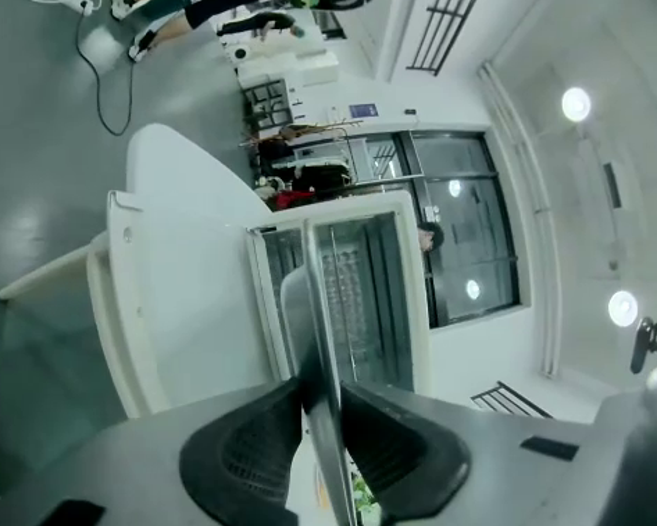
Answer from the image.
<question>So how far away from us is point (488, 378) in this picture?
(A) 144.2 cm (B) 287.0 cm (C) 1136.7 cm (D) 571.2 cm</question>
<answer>B</answer>
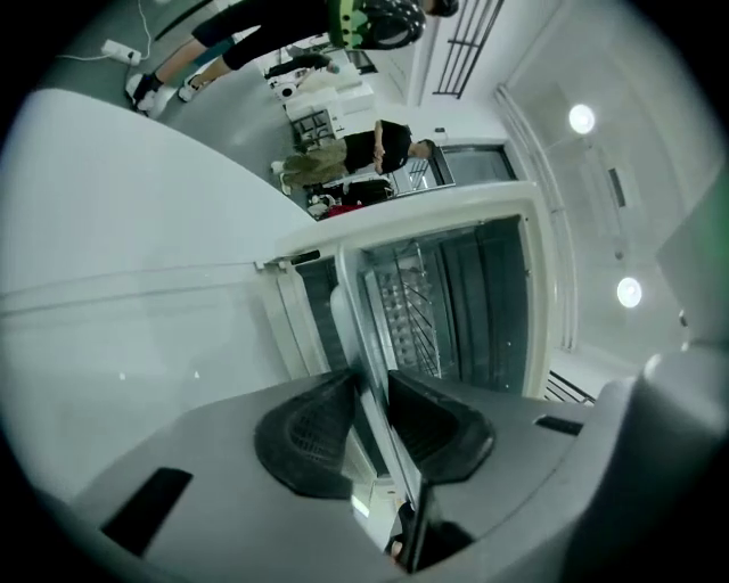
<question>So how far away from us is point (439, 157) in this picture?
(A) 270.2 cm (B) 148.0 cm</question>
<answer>A</answer>
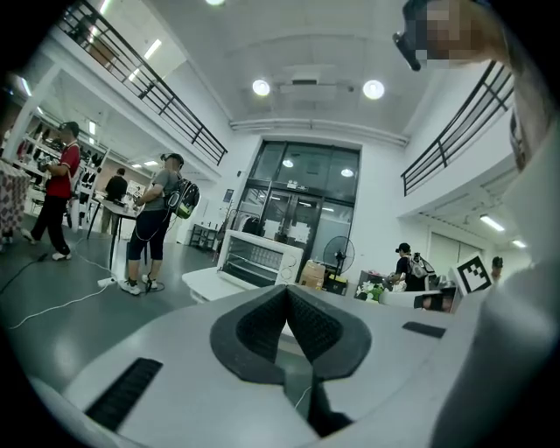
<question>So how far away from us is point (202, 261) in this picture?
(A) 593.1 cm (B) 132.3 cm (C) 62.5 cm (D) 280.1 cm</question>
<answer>D</answer>
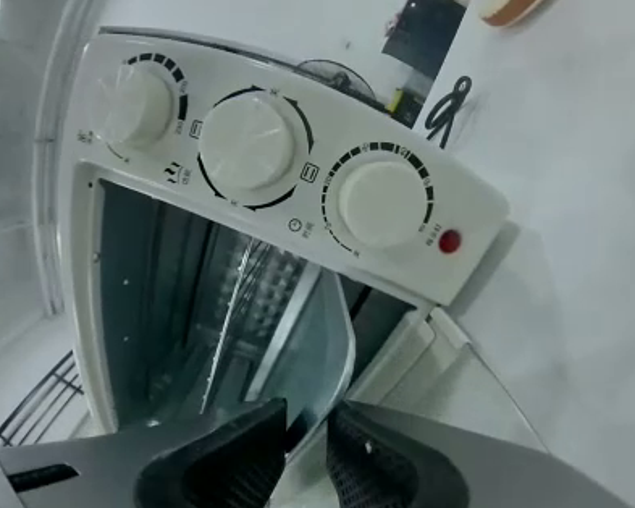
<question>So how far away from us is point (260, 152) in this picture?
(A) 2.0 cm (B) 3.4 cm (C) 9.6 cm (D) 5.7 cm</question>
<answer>C</answer>
